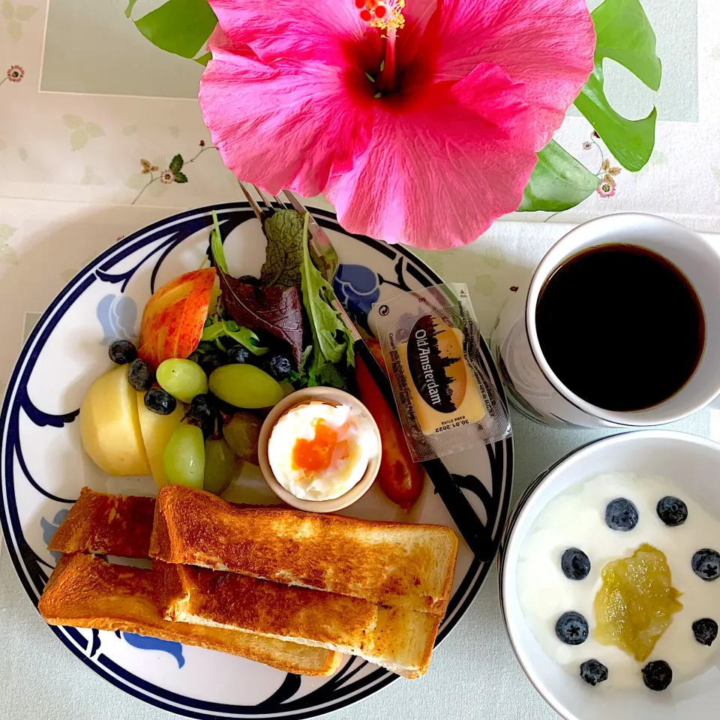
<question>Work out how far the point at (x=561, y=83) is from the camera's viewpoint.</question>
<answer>344 mm</answer>
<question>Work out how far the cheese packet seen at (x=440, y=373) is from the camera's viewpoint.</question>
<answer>471 mm</answer>
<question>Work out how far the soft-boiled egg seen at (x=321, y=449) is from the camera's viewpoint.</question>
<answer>466 mm</answer>
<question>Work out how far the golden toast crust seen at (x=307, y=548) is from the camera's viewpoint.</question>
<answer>469 mm</answer>
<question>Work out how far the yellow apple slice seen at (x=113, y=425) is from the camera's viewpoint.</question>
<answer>470 mm</answer>
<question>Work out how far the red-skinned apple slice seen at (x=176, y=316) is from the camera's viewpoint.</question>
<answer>468 mm</answer>
